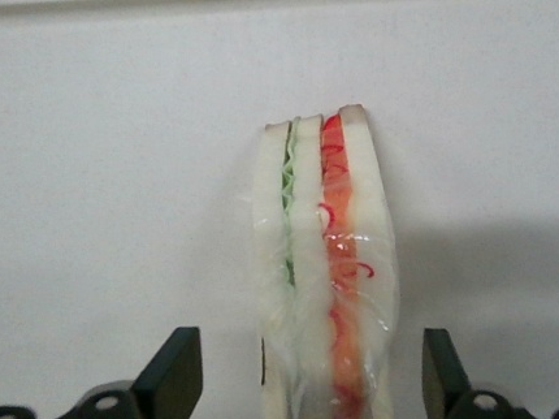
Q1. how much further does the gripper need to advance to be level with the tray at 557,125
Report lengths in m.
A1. 0.078 m or so.

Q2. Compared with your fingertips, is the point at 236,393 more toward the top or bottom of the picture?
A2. The point at 236,393 is closer to the bottom edge than the fingertips.

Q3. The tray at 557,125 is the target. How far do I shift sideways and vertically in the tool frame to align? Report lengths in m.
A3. The gripper should go 0.106 m right and 0.067 m up.

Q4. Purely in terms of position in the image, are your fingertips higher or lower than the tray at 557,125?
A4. The fingertips are lower in the image.

